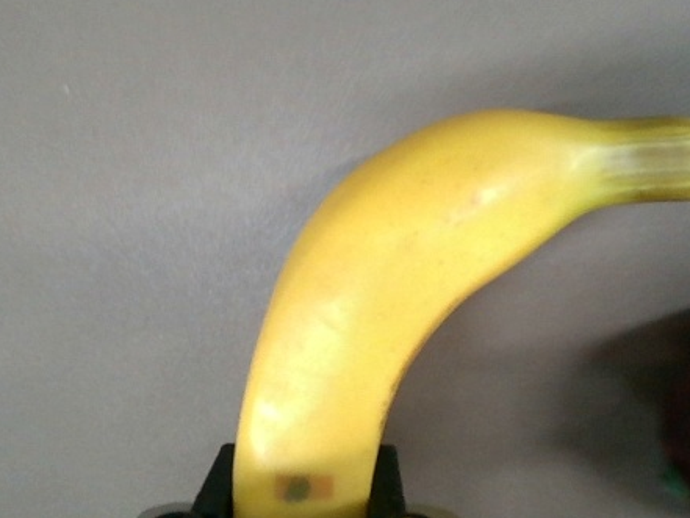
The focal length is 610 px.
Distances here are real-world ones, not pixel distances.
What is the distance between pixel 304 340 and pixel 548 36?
0.342 feet

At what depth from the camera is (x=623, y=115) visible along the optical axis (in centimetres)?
16.0

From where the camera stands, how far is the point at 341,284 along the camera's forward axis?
0.127 metres

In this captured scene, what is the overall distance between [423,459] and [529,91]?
112mm

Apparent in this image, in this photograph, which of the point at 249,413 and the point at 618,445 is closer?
the point at 249,413

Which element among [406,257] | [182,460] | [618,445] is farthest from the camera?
[182,460]

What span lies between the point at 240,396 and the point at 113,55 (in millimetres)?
116

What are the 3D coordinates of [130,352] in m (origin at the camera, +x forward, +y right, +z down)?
(0.204, -0.073, 0.032)

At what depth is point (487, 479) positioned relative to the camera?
0.182 m

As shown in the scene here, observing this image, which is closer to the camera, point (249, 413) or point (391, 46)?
point (249, 413)

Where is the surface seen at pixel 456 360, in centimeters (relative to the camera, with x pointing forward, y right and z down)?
(17.9, 3.3, 3.0)

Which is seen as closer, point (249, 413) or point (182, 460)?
point (249, 413)

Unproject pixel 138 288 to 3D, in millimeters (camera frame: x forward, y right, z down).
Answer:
(200, -68, 10)

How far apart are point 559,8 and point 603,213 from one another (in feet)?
0.182

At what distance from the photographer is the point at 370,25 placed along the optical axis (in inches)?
6.76

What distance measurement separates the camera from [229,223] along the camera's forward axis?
190mm

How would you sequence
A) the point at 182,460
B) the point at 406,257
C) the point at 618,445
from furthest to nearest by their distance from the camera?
the point at 182,460
the point at 618,445
the point at 406,257

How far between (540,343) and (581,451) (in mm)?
34

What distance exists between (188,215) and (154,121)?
0.031 meters

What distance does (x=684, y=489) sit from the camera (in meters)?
0.140

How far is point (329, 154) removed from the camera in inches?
7.06

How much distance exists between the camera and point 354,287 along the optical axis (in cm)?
12.6

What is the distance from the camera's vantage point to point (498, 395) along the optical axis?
17.7cm
